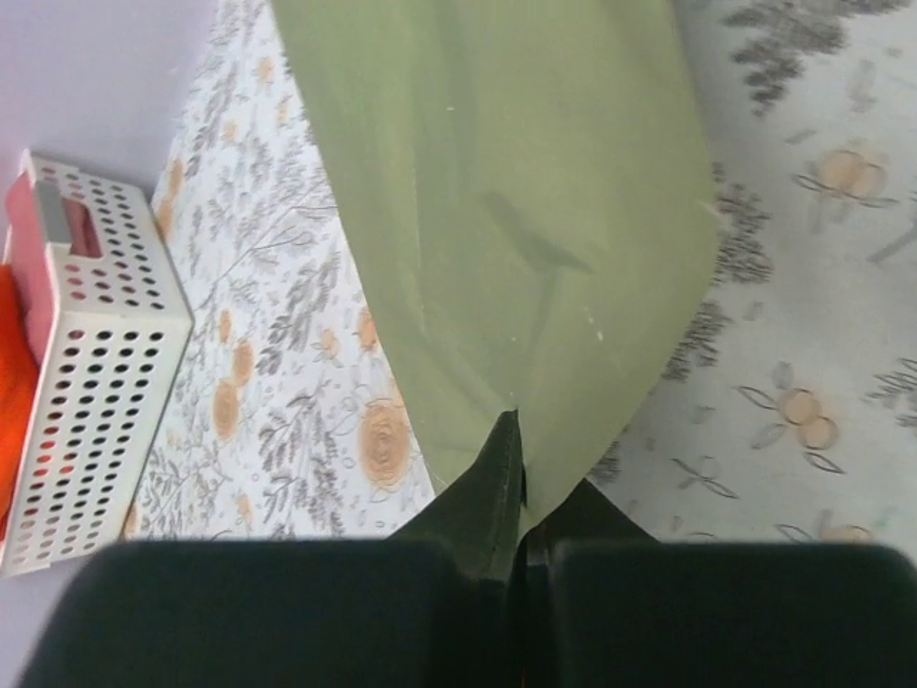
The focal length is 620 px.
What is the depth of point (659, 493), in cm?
18.5
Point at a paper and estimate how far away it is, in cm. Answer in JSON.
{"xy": [503, 121], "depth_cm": 19.6}
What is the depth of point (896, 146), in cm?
14.6
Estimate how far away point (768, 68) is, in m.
0.17
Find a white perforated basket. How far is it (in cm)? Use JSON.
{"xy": [119, 328], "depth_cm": 41.0}
